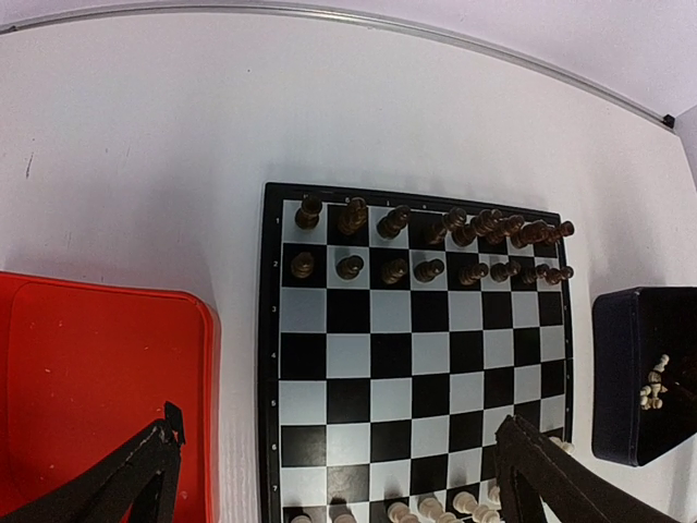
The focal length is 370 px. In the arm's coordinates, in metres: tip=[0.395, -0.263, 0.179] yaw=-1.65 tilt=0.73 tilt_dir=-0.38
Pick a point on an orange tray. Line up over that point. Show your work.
Orange tray: at (95, 356)
Spot straight below the gripper: (279, 387)
Gap right in the image ≈ -0.139 m
Gap up in the image ≈ 0.011 m
Image right, in the arm's axes = (cos(yaw), sin(yaw)) = (cos(-1.65), sin(-1.65)) = (-0.079, -0.997)
Image up, in the arm's axes = (-sin(yaw), cos(yaw)) = (0.997, -0.079)
Move = gap right × image right + gap up × image up = -0.139 × (-0.079, -0.997) + 0.011 × (0.997, -0.079) = (0.022, 0.138) m
New position = tip + move = (0.395, -0.263) + (0.022, 0.138) = (0.417, -0.125) m
Distance to move = √(0.022² + 0.138²) = 0.140 m
Already lined up (within 0.02 m)? 0.140 ≥ 0.02, so no
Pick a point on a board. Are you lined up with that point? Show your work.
Board: at (390, 384)
Spot straight below the gripper: (279, 387)
Gap right in the image ≈ 0.079 m
Gap up in the image ≈ 0.002 m
Image right, in the arm's axes = (cos(yaw), sin(yaw)) = (cos(-1.65), sin(-1.65)) = (-0.079, -0.997)
Image up, in the arm's axes = (-sin(yaw), cos(yaw)) = (0.997, -0.079)
Move = gap right × image right + gap up × image up = 0.079 × (-0.079, -0.997) + 0.002 × (0.997, -0.079) = (-0.004, -0.079) m
New position = tip + move = (0.395, -0.263) + (-0.004, -0.079) = (0.391, -0.342) m
Distance to move = √((-0.004)² + (-0.079)²) = 0.079 m
Lined up (within 0.02 m)? 0.079 ≥ 0.02, so no
